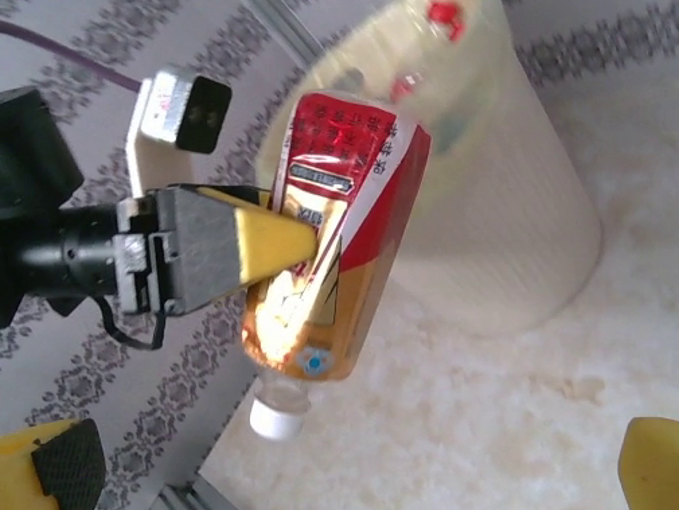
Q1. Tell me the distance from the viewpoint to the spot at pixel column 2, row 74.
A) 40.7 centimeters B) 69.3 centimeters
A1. B) 69.3 centimeters

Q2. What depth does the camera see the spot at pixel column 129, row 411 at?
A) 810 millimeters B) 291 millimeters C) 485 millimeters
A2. A) 810 millimeters

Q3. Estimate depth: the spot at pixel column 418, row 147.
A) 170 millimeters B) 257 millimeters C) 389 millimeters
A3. B) 257 millimeters

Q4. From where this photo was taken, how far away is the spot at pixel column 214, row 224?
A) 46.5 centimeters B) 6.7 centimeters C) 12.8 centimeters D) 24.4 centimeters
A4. D) 24.4 centimeters

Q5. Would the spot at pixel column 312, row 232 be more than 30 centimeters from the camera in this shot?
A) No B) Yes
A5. A) No

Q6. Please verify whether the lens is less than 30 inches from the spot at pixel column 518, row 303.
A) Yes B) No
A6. A) Yes

